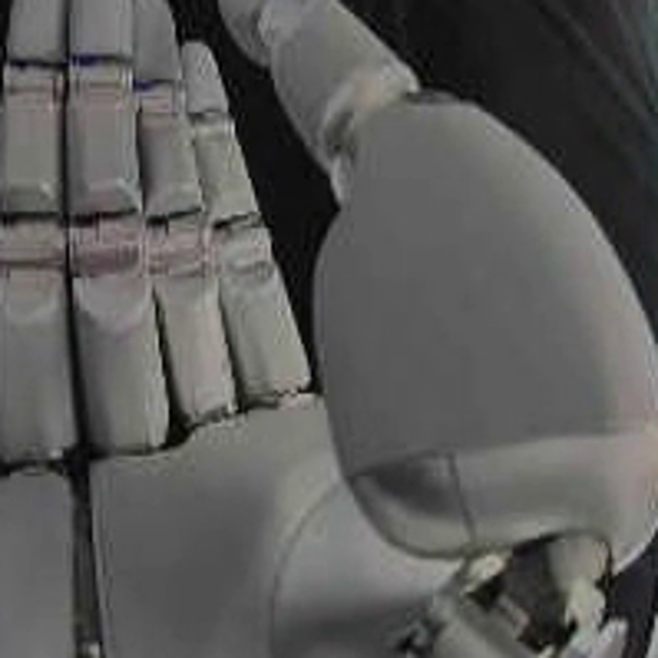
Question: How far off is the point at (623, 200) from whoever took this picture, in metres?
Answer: 1.161 m

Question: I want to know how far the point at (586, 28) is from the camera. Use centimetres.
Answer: 106.4 cm

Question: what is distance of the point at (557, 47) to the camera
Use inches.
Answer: 39.0 in

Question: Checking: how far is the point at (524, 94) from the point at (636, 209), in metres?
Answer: 0.596 m

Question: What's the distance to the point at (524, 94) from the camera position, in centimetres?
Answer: 93.4 cm

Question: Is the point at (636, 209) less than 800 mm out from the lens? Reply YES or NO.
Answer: NO

